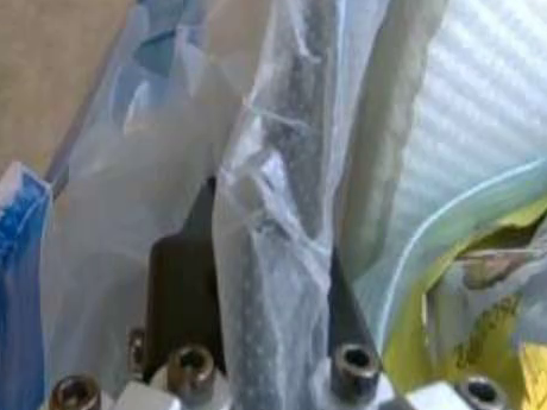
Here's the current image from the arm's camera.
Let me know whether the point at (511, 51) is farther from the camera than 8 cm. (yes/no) Yes.
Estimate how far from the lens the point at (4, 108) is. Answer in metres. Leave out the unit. 0.468
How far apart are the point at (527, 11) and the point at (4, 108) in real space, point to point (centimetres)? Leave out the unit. 43.6
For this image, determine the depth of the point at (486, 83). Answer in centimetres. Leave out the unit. 14.4
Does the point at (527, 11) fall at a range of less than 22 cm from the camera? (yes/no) Yes.
